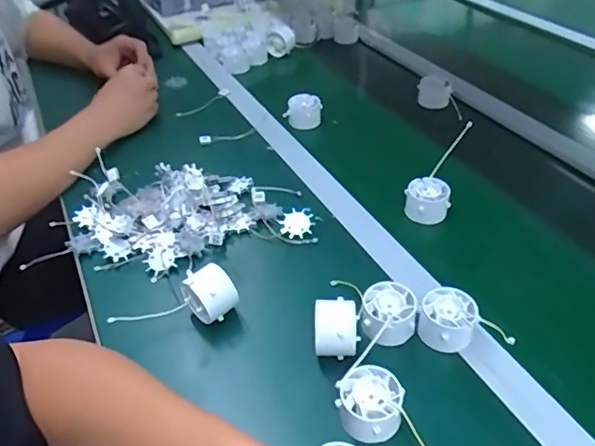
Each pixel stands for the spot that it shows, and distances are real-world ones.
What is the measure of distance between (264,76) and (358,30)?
23.3 cm

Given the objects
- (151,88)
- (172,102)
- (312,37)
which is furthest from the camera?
(312,37)

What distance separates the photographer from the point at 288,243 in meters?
0.595

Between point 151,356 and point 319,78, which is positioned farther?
point 319,78

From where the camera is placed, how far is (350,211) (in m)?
0.649

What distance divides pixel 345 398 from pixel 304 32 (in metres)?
0.834

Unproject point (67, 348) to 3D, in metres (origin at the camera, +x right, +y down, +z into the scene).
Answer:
(-0.175, 0.095, 0.391)

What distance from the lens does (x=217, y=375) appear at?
504 millimetres

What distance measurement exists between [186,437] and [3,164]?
47.3 centimetres

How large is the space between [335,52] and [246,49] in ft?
0.642

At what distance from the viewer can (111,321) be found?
0.488 meters

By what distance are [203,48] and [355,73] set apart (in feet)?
1.056

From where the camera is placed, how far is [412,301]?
0.484 metres

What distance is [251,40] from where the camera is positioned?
102.8 centimetres

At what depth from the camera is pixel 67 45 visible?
3.234 ft

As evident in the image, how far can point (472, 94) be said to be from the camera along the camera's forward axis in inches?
33.51

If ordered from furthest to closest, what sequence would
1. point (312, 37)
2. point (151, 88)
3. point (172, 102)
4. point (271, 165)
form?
point (312, 37) > point (172, 102) > point (151, 88) > point (271, 165)

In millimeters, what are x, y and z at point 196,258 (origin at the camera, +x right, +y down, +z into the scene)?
(-115, 40, 587)

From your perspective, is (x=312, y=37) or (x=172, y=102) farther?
(x=312, y=37)

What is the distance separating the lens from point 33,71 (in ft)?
3.383

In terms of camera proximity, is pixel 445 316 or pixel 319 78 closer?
pixel 445 316

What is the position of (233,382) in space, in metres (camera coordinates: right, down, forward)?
(-0.062, 0.154, 0.498)

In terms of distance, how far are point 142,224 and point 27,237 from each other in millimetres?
258
